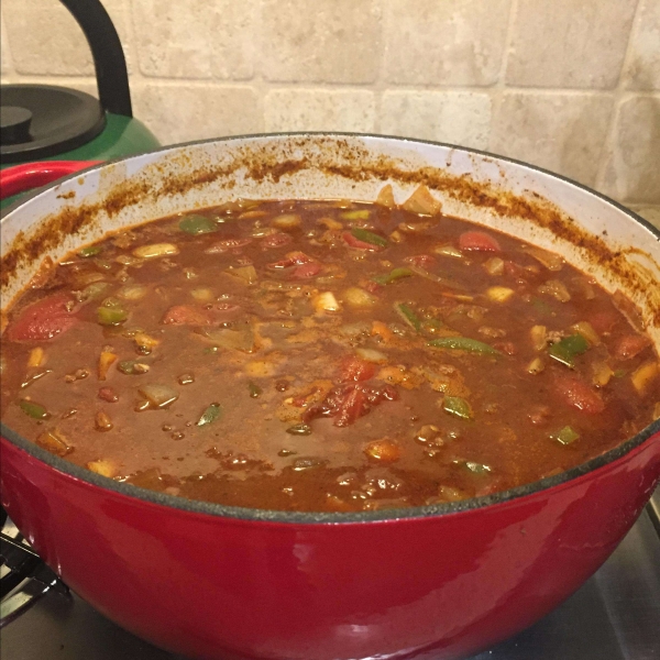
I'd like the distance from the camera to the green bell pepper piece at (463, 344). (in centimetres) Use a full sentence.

The estimated depth of the green bell pepper piece at (463, 344) from the camera is 55cm.

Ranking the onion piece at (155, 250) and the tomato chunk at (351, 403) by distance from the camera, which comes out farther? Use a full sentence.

Of the onion piece at (155, 250) and the tomato chunk at (351, 403), the one farther from the camera is the onion piece.

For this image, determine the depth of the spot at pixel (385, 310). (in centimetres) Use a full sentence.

The spot at pixel (385, 310) has a depth from the camera of 57cm.

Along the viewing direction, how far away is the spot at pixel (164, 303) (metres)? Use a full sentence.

Seen from the camera, the spot at pixel (164, 303) lies at a depth of 0.58m.

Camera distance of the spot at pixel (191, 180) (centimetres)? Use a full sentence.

Looking through the camera, the spot at pixel (191, 180) is about 65cm away.

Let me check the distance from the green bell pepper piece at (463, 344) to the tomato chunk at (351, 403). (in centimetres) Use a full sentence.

In the real scene, the green bell pepper piece at (463, 344) and the tomato chunk at (351, 403) are separated by 8cm, point to point.

